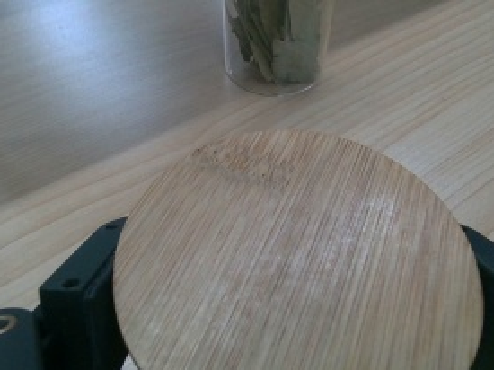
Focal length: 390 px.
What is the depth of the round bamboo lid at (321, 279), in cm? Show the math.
True size ≈ 5.8 cm
Edge pixels: (115, 282), (478, 278)
Size in pixels = sqrt((478 - 115)^2 + (282 - 278)^2) = 363 px
Distance from the camera = focal length * true size / size in pixels = 390 * 5.8 / 363 = 6.2 cm
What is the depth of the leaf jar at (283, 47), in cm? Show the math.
True size ≈ 5.9 cm
Edge pixels: (225, 47), (326, 47)
Size in pixels = 326 - 225 = 101 px
Distance from the camera = focal length * true size / size in pixels = 390 * 5.9 / 101 = 22.8 cm
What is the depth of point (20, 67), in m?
0.26
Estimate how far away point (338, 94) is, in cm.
24.0
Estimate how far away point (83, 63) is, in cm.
26.0
